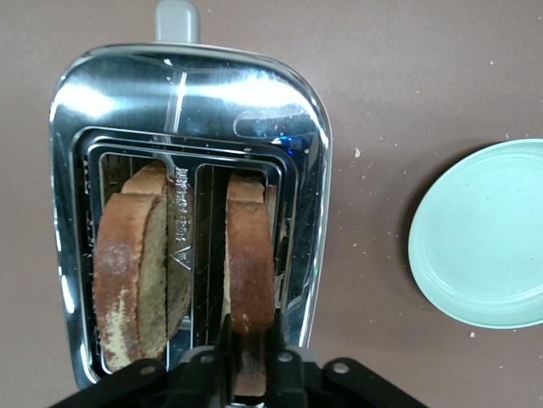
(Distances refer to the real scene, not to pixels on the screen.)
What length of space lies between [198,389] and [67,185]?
0.451ft

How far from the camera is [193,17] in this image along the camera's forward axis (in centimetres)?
19.7

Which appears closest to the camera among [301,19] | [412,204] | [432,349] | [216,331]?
[216,331]

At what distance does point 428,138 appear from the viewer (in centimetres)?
32.5

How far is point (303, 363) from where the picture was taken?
11.6 centimetres

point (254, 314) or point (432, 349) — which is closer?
point (254, 314)

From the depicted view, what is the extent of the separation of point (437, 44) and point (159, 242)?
0.990 feet

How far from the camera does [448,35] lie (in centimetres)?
29.9

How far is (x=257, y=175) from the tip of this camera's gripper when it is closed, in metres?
0.080

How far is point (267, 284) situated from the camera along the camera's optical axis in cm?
13.9

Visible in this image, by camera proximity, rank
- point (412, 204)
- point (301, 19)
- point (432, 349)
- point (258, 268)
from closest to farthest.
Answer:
1. point (258, 268)
2. point (301, 19)
3. point (412, 204)
4. point (432, 349)

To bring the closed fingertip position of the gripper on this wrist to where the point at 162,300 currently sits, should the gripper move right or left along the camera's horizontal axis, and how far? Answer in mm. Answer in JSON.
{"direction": "left", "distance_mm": 50}

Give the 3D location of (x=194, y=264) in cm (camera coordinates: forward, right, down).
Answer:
(18.6, -4.5, 3.2)

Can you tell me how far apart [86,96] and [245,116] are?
7.9cm

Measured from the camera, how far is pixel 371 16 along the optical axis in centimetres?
30.1

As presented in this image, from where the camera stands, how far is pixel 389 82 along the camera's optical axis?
12.39 inches

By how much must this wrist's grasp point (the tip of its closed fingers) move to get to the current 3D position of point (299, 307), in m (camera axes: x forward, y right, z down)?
(0.022, 0.024, -0.006)

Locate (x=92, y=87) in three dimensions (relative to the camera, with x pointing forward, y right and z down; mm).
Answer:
(158, -89, -58)

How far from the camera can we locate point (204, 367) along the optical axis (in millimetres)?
112

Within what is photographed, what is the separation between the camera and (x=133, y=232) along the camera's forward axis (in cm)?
13.9

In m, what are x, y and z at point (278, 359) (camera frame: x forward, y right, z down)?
(0.116, 0.002, 0.054)

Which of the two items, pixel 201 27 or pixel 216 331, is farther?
pixel 201 27

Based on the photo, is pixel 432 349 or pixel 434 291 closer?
pixel 434 291

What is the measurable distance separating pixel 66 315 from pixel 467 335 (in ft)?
1.337

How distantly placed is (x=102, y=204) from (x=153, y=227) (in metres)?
0.048

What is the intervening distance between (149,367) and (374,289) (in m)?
0.312

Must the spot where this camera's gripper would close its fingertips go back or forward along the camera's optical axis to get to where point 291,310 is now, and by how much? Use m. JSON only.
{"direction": "forward", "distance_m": 0.022}
